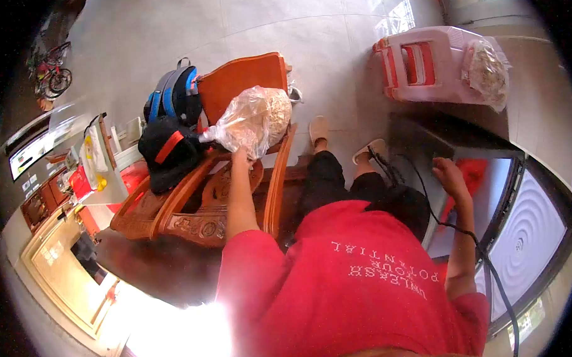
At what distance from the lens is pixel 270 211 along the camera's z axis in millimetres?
496

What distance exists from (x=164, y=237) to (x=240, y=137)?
0.440 m

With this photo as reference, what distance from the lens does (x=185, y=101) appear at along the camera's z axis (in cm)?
80.8

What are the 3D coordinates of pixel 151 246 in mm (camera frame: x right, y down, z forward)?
(-483, 234, 537)

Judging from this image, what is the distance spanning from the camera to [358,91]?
3.514 feet

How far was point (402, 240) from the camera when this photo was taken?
287 millimetres

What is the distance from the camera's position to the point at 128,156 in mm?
968

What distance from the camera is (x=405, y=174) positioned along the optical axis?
0.470 m

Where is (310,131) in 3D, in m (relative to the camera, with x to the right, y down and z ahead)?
(0.162, -0.313, 1.259)

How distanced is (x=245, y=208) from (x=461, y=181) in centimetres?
53.7

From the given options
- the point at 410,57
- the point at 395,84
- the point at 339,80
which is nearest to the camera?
the point at 410,57

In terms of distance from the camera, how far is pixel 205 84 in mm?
775

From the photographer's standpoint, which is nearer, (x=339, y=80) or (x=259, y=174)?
(x=259, y=174)

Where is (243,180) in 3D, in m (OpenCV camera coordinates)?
(-0.112, 0.004, 0.498)

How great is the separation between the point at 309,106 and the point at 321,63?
0.311m

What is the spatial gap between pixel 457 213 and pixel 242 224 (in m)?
0.514

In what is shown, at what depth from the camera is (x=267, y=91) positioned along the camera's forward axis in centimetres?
69.7

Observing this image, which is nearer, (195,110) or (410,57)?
(410,57)

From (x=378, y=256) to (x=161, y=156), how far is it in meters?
1.012

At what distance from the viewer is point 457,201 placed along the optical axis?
33.3 cm

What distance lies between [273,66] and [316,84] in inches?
20.81

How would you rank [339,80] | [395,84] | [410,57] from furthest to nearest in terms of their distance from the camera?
[339,80] → [395,84] → [410,57]
